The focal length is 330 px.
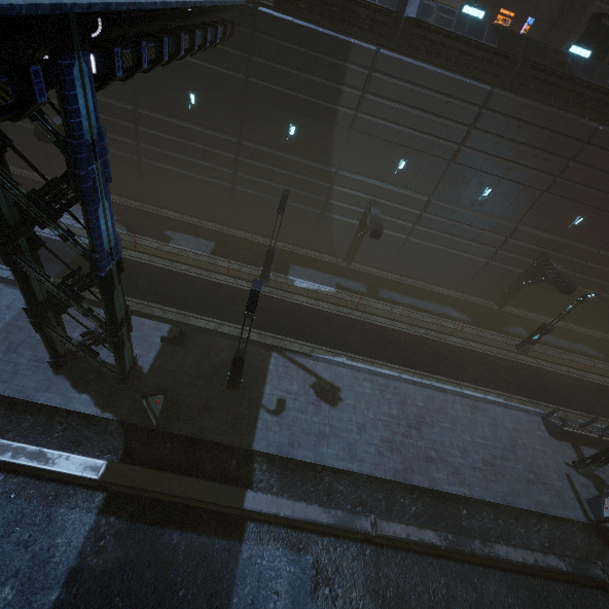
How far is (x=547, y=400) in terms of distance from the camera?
19406 millimetres

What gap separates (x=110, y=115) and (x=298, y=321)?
16.0 m

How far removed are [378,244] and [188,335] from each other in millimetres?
14226

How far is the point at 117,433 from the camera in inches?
490

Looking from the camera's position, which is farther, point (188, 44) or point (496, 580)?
point (496, 580)

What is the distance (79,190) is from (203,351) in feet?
30.6

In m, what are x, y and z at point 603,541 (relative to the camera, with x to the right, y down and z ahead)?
(13.25, 10.53, 14.93)

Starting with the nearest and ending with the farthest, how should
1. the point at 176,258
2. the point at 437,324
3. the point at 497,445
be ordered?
1. the point at 497,445
2. the point at 176,258
3. the point at 437,324

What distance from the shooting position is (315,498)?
13.2m

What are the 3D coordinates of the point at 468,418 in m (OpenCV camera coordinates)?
(8.32, 5.78, 16.93)

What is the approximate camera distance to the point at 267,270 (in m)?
19.2

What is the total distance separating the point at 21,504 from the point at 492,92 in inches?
1027

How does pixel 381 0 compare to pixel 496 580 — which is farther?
pixel 381 0

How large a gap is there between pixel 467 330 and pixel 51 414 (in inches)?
894

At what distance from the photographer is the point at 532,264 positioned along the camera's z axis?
890 inches

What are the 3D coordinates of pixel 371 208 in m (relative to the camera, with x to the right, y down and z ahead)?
(3.99, -5.73, 19.69)

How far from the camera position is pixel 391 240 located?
22.5m

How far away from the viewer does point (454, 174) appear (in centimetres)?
1949

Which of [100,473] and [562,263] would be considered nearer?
[100,473]

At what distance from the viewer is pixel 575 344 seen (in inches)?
960

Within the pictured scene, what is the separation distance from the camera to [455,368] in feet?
63.0

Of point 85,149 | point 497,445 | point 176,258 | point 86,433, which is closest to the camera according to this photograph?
point 85,149

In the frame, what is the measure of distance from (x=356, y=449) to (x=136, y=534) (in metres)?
8.64
